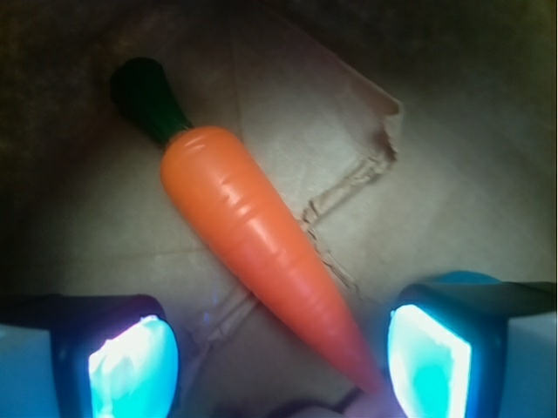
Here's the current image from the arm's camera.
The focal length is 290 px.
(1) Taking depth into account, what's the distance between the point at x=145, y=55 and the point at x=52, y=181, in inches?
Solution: ~2.3 inches
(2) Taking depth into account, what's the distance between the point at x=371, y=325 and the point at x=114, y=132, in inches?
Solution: ~4.8 inches
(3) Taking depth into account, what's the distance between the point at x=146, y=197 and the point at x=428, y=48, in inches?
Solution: ~4.6 inches
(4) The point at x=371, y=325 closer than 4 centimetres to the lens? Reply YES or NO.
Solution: NO
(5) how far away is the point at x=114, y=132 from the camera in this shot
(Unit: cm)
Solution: ~10.5 centimetres
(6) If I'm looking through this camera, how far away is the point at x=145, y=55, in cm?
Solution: ~10.6 centimetres
